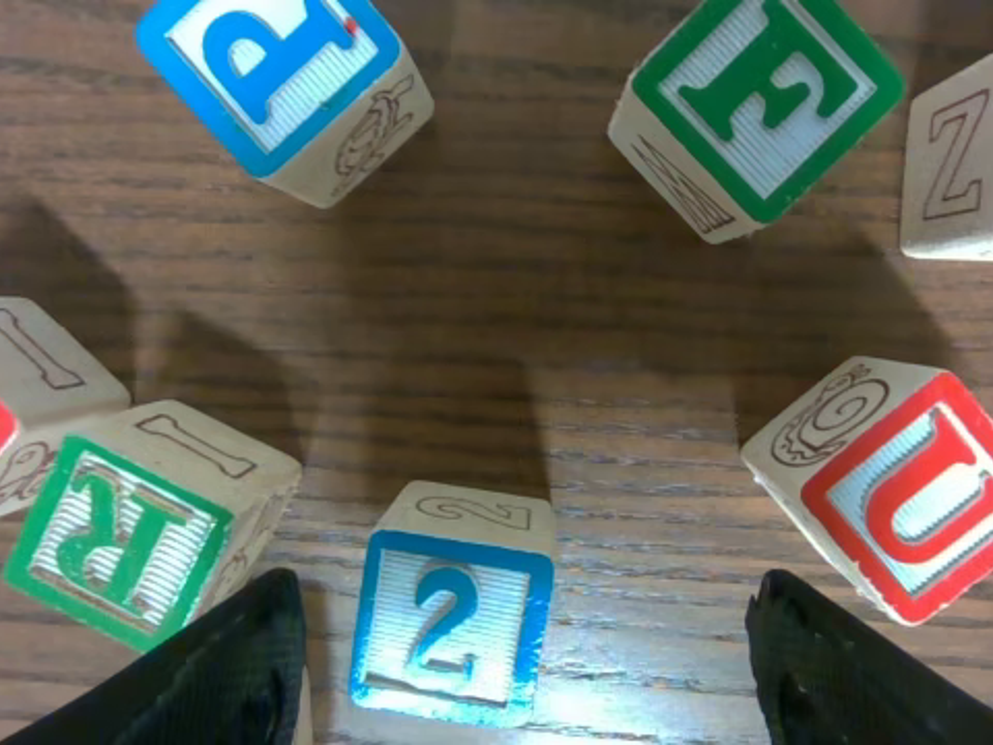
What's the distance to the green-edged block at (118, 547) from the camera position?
around 10.4 cm
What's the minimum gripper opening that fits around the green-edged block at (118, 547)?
around 2.9 cm
